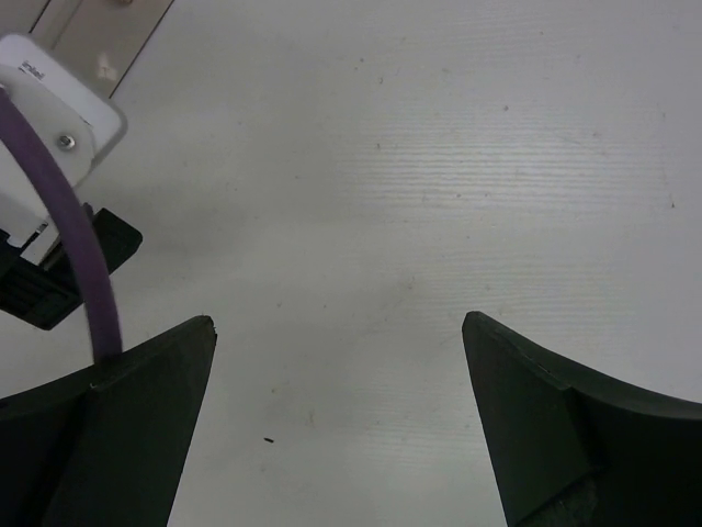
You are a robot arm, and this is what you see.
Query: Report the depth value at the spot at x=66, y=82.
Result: ~131 millimeters.
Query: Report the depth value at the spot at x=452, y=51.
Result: ~283 millimeters.
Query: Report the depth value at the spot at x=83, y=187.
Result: ~318 millimeters.
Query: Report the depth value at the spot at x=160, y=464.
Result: ~108 millimeters.
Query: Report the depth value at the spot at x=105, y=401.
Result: ~85 millimeters.
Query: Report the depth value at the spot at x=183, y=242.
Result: ~312 millimeters.
